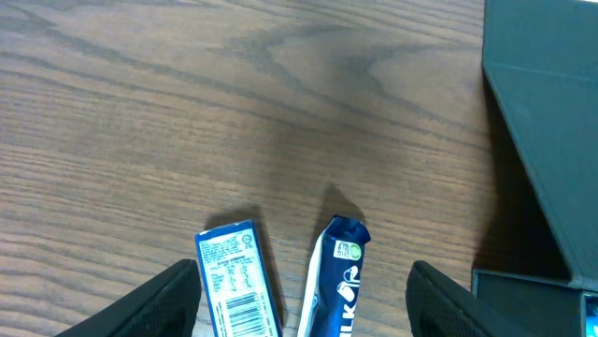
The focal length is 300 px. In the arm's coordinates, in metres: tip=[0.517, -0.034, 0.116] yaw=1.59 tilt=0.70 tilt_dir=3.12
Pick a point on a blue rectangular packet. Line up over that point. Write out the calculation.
Blue rectangular packet: pixel (339, 251)
Spot straight below the gripper: (292, 259)
Gap right in the picture ≈ 0.029 m
Gap up in the picture ≈ 0.006 m
Picture right, in the arm's axes = (cos(yaw), sin(yaw)) = (cos(1.59), sin(1.59)) = (-0.019, 1.000)
Picture up, in the arm's axes = (-sin(yaw), cos(yaw)) = (-1.000, -0.019)
Move = gap right × picture right + gap up × picture up = 0.029 × (-0.019, 1.000) + 0.006 × (-1.000, -0.019) = (-0.007, 0.029) m
Target = tip + move = (0.517, -0.034) + (-0.007, 0.029) = (0.510, -0.005) m
Distance to move = √((-0.007)² + 0.029²) = 0.030 m
Lined up already (within 0.02 m)? 0.030 ≥ 0.02, so no
